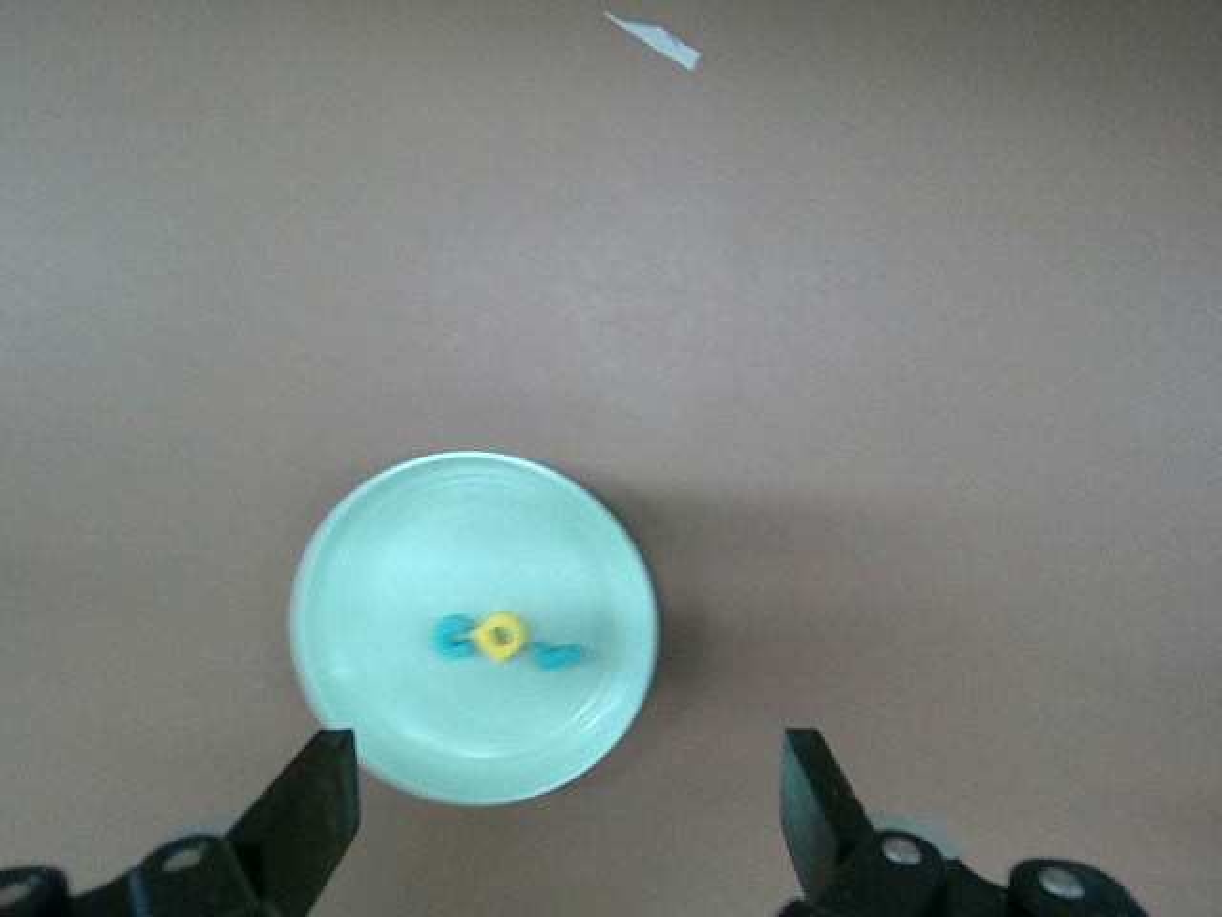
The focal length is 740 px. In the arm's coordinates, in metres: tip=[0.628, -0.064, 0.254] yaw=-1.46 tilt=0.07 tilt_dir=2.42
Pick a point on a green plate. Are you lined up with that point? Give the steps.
Green plate: pixel (478, 535)
Where the gripper would land: (619, 526)
Error right in the picture ≈ -0.080 m
Error up in the picture ≈ -0.008 m
Picture right, in the arm's axes = (cos(yaw), sin(yaw)) = (cos(-1.46), sin(-1.46)) = (0.111, -0.994)
Picture up, in the arm's axes = (-sin(yaw), cos(yaw)) = (0.994, 0.111)
Move = error right × picture right + error up × picture up = -0.080 × (0.111, -0.994) + (-0.008) × (0.994, 0.111) = (-0.017, 0.079) m
Target = tip + move = (0.628, -0.064) + (-0.017, 0.079) = (0.611, 0.015) m
Length of the move = √((-0.017)² + 0.079²) = 0.081 m
Lined up (within 0.02 m)? 0.081 ≥ 0.02, so no
